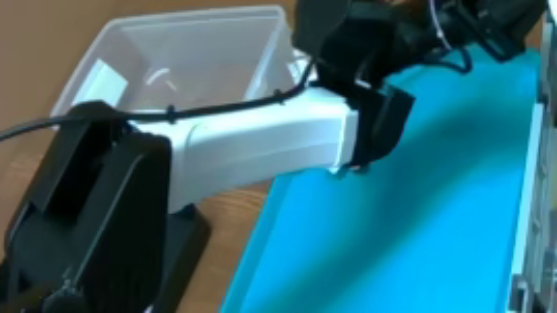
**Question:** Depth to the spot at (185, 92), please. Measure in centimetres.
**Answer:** 100.9cm

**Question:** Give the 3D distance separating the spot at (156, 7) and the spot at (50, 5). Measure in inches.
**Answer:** 6.4in

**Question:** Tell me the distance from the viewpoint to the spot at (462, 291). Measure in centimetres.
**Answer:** 63.9cm

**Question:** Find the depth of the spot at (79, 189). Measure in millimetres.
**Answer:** 472mm

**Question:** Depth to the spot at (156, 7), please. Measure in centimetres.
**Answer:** 116.9cm

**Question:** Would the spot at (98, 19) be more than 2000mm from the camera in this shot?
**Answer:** No

